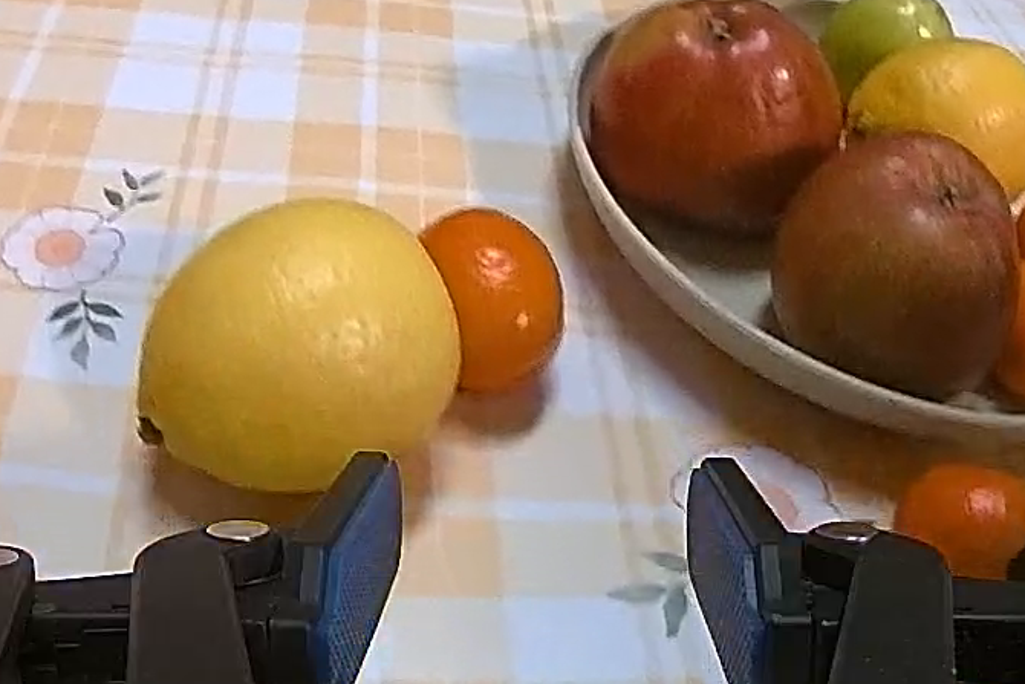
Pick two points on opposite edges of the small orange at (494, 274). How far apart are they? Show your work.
True span ≈ 4.1 cm
Opposite edges: (478, 208), (523, 389)
Span in pixels = √((523 - 478)² + (389 - 208)²) = 187 px
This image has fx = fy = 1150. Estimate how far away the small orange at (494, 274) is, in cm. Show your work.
Depth = focal length · true span / span in pixels = 1150 · 4.1 / 187 = 25.2 cm
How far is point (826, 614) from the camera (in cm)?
10.0
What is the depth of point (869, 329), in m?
0.24
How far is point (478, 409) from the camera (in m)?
0.25
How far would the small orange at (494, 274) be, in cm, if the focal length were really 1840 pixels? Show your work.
Depth = focal length · true span / span in pixels = 1840 · 4.1 / 187 = 40.3 cm
